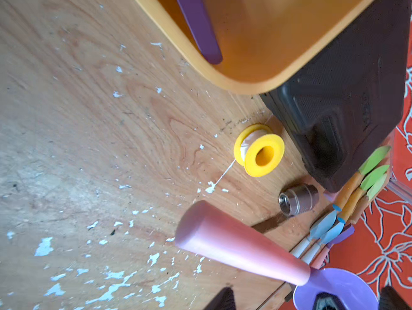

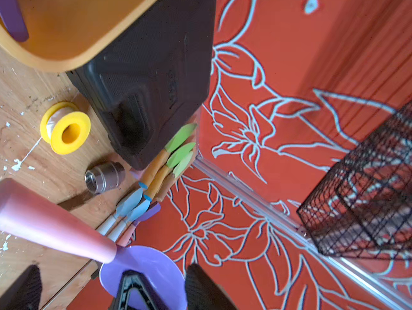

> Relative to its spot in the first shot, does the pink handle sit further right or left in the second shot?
left
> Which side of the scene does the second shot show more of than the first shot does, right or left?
right
